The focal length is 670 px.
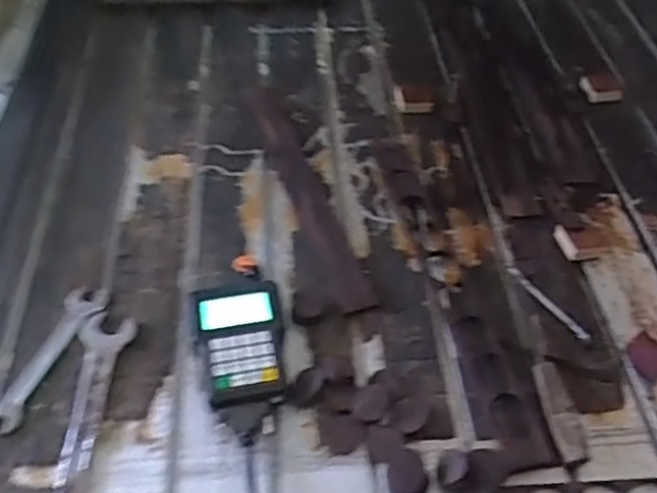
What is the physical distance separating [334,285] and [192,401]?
0.683 feet

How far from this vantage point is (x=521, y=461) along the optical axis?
0.674m

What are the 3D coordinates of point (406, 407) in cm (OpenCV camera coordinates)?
(8.4, 17.2, 71.9)

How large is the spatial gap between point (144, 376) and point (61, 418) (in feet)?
0.301

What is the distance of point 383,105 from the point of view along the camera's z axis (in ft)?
3.549

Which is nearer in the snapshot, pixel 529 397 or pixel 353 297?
pixel 529 397

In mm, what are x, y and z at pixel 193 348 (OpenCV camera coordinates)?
(-150, 113, 747)

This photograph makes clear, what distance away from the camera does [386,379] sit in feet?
2.422

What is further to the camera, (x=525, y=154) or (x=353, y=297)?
(x=525, y=154)

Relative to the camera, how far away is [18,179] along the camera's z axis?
91.9 cm

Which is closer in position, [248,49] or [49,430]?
[49,430]

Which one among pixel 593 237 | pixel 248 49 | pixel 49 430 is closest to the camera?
pixel 49 430

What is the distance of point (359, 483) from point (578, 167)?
62.3 centimetres

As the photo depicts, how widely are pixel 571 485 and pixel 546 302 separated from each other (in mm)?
223

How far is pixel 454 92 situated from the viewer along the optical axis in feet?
3.364

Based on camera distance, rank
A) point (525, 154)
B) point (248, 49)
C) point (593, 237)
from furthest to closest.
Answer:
point (248, 49) → point (525, 154) → point (593, 237)

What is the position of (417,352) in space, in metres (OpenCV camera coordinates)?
(0.103, 0.123, 0.780)

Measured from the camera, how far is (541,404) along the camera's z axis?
0.715 metres

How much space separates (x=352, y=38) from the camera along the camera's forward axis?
3.967ft

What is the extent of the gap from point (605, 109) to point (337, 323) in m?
0.615

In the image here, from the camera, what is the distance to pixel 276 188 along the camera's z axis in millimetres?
946

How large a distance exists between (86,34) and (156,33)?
13.5cm

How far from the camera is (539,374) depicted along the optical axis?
2.424 feet
